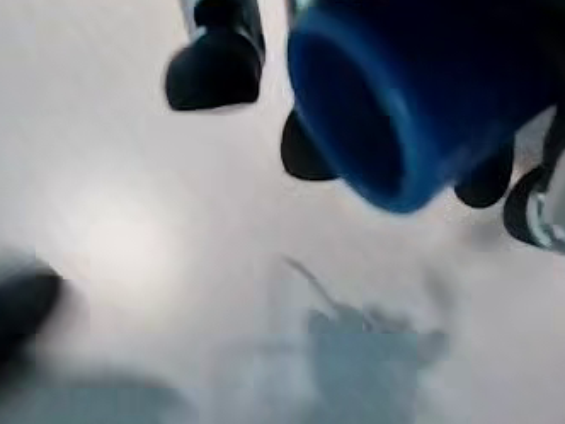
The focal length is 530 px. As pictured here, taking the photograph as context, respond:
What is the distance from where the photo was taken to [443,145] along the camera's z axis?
0.242 ft

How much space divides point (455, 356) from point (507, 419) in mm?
55

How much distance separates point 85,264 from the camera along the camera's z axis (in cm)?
35.0

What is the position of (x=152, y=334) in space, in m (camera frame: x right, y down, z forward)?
(-0.077, 0.075, 0.340)

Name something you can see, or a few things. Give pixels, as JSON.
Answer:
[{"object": "blue crank handle", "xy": [414, 96]}]

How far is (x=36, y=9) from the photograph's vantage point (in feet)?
1.314

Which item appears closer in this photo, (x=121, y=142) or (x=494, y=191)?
(x=494, y=191)

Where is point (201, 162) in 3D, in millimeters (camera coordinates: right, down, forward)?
(-53, -34, 379)

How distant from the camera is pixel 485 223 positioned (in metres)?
0.384

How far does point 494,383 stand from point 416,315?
0.071 meters

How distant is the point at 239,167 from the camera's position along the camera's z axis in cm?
38.1

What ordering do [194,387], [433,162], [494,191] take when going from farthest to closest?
[194,387], [494,191], [433,162]

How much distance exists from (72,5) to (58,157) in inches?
4.48

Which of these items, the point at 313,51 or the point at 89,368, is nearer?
the point at 313,51

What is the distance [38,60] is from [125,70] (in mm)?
52

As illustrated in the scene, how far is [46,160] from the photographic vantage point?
36.7 centimetres

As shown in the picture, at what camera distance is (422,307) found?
358 mm

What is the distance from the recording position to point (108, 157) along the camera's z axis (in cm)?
37.2
